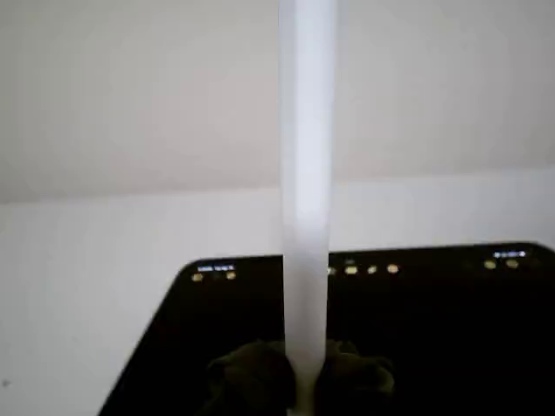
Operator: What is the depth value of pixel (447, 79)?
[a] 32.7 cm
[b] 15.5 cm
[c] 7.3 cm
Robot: [a]
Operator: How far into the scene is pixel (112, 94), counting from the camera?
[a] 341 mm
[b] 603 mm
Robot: [a]
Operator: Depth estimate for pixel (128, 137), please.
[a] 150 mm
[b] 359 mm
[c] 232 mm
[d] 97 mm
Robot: [b]
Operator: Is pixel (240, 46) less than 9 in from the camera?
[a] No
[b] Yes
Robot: [a]
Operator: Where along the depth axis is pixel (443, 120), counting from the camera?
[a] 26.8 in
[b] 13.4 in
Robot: [b]
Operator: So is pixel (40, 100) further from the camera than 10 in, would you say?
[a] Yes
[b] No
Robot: [a]
